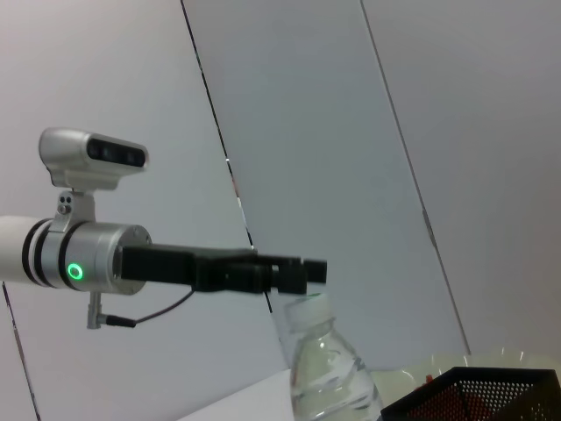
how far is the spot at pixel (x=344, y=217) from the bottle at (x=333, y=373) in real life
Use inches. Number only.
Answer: 17.5
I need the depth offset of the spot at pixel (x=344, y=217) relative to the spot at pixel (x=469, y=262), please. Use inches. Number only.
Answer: 5.9
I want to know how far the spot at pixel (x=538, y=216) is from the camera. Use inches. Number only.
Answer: 21.6
